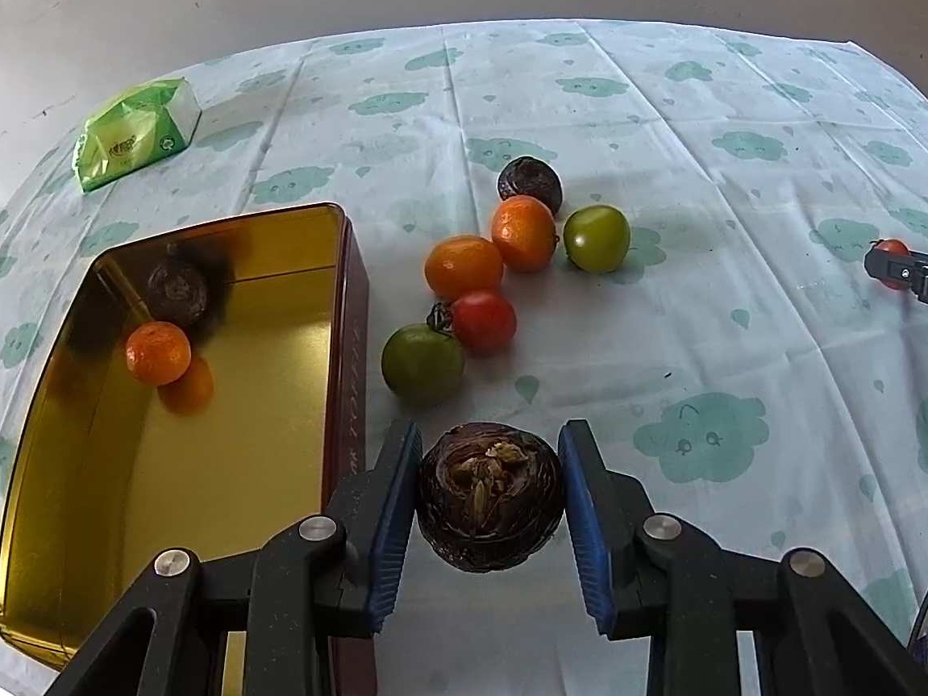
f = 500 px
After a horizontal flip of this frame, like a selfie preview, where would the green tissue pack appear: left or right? right
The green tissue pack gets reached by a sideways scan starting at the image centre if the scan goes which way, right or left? left
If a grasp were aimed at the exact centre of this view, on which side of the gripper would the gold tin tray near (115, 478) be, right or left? left
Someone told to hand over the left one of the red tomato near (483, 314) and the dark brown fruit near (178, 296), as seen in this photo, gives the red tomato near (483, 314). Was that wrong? yes
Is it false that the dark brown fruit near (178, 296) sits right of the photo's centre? yes
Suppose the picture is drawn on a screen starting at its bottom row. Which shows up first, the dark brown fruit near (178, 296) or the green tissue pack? the dark brown fruit
